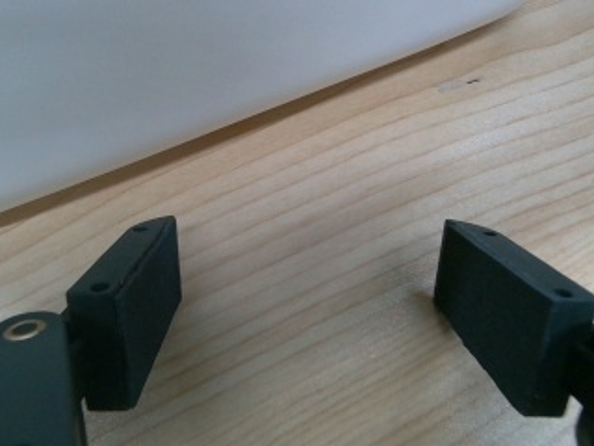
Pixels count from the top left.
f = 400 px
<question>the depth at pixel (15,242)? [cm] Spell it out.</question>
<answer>eleven centimetres</answer>
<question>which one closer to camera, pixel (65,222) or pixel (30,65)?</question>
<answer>pixel (30,65)</answer>
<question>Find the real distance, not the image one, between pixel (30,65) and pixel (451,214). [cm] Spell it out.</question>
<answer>eleven centimetres</answer>
